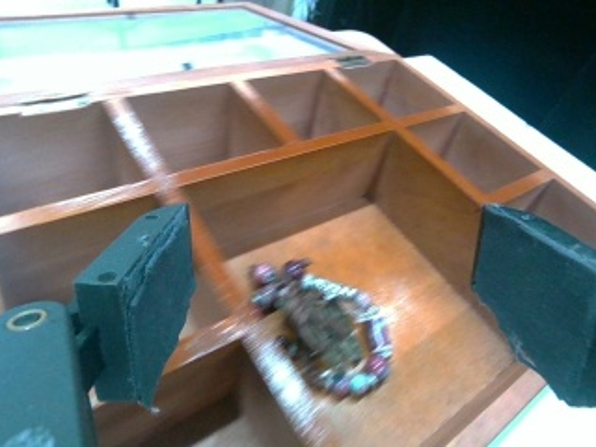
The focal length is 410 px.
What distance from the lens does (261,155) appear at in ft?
0.581

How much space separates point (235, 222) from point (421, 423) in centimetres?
11.6

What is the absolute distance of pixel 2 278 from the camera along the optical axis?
13.5cm

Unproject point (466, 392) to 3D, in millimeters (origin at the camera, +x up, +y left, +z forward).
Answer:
(-73, -73, 175)

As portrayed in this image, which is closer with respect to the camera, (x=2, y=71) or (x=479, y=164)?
(x=2, y=71)

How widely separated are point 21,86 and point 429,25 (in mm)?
1088

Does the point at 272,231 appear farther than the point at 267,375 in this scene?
Yes

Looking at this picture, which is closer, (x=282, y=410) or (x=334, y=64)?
(x=282, y=410)

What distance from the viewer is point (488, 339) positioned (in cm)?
19.6

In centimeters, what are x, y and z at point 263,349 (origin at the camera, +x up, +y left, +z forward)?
(-3.6, 1.0, 11.6)

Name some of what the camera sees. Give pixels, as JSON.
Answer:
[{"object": "bracelet", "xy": [323, 315]}]

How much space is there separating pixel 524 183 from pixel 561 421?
4.44 inches

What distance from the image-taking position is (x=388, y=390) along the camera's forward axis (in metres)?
0.169

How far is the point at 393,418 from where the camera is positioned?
161mm

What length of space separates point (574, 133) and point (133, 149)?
3.191 ft

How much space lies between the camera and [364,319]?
185mm

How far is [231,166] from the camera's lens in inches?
6.61

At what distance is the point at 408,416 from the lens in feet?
0.534
